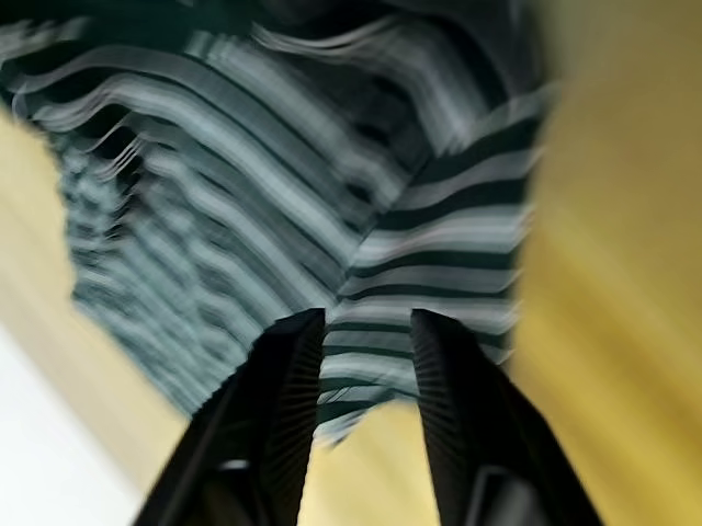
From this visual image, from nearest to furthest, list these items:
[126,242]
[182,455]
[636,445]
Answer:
[182,455], [636,445], [126,242]

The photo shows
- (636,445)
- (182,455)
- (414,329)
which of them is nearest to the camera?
(182,455)

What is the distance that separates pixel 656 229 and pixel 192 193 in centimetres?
20.6

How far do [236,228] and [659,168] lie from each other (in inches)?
6.88

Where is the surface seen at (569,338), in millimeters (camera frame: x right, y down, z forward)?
(85, 21, 133)

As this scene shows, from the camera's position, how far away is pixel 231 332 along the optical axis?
0.743 feet

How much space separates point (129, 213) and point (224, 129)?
0.428 feet

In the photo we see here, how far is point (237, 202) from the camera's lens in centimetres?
16.9

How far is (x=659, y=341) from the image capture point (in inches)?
4.65

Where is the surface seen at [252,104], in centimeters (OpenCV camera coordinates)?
(-4.3, -7.5, 13.8)

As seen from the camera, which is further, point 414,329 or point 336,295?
point 336,295

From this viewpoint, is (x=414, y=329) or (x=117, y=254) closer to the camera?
(x=414, y=329)

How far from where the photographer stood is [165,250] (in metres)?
0.23

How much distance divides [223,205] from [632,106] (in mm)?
172

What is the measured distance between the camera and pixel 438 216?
12.0 cm

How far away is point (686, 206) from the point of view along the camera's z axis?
101 millimetres

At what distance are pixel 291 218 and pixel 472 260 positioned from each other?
8.3cm

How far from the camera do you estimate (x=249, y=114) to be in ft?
0.46

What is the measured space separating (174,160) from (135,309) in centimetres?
18.2

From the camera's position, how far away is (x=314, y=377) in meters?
0.08

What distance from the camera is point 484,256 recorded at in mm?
119

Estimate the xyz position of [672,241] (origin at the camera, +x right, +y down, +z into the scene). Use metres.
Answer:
(0.101, -0.014, 0.106)

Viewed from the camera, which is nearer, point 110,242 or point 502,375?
point 502,375
